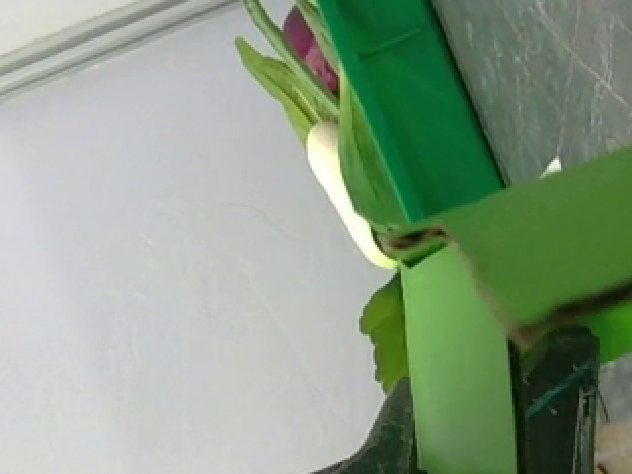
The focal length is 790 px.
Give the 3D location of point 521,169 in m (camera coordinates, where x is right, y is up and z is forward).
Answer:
(0.108, 0.036, 0.408)

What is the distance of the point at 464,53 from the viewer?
437 millimetres

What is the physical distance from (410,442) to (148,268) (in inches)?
28.44

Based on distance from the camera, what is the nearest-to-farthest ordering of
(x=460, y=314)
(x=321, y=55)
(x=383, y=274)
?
(x=460, y=314) < (x=321, y=55) < (x=383, y=274)

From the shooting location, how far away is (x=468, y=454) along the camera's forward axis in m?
0.094

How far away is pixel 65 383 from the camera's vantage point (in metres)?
0.804

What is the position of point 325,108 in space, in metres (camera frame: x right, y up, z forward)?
(0.009, 0.098, 0.627)

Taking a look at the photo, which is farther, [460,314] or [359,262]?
[359,262]

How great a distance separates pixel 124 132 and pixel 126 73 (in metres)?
0.060

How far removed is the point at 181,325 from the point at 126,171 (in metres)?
0.163

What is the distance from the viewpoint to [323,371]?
0.764 meters

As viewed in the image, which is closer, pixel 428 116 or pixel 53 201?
pixel 428 116

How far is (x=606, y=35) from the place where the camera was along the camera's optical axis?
0.719 feet

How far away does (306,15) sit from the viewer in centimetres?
55.1

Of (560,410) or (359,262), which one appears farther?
(359,262)

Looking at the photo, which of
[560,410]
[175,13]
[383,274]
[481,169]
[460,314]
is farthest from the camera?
[175,13]

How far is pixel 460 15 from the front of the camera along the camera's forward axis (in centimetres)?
41.0

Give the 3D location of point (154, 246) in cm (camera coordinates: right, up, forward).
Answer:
(-15.4, -1.0, 81.1)

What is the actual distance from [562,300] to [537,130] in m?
0.294

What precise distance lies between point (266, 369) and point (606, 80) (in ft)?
1.920

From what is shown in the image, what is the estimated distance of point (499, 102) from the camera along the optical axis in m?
0.396

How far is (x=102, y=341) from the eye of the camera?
31.69 inches

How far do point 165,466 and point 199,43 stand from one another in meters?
0.418
